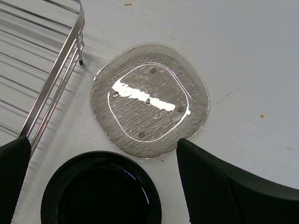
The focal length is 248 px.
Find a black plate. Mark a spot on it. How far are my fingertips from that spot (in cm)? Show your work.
Where the fingertips would meet: at (103, 143), depth ≈ 14.9 cm
Black plate: at (101, 207), depth ≈ 31.0 cm
Ahead = object depth - fingertip depth = 31.0 - 14.9 = 16.1 cm
Right of the fingertips ≈ -0.9 cm
Down from the fingertips ≈ 9.8 cm
Total distance = √(ahead² + right² + down²) = √(16.1² + (-0.9)² + 9.8²) = 18.9 cm
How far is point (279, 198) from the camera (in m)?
0.062
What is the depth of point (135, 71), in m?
0.346
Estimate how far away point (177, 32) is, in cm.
35.1
